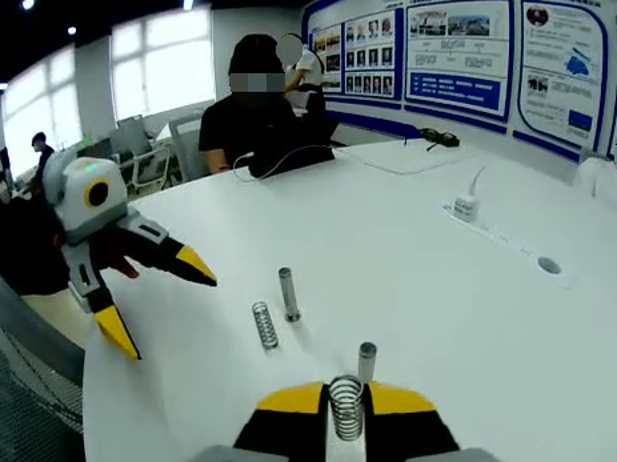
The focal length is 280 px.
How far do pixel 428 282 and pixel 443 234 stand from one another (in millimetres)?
120

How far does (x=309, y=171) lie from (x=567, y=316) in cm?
59.5

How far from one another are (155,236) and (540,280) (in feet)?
1.498

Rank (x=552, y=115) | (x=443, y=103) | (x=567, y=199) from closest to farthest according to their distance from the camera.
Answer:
(x=567, y=199) < (x=552, y=115) < (x=443, y=103)

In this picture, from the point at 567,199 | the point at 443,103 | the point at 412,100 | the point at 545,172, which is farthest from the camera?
the point at 412,100

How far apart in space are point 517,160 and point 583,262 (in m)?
1.933

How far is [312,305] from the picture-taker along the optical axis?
0.284m

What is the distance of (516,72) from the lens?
1401 mm

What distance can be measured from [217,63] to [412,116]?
3.264 meters

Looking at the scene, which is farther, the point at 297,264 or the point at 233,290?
the point at 297,264

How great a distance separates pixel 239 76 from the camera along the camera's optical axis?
0.811 meters

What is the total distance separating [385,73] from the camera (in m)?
2.721

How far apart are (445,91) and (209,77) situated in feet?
11.859

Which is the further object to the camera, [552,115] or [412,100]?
[412,100]

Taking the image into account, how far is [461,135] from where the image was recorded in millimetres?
2130

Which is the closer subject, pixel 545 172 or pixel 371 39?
pixel 545 172

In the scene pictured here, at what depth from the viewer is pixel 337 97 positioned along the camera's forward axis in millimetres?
3743

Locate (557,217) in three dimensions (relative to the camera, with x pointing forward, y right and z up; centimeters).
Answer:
(41.3, 51.1, 4.0)

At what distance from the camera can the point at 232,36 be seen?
3.730 m

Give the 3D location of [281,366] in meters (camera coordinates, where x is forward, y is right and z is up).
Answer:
(0.221, -0.026, -0.115)

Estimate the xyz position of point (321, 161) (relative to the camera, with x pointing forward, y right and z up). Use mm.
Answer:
(735, 33, 185)

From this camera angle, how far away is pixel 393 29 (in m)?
2.344

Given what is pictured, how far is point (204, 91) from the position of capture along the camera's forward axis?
3.993m
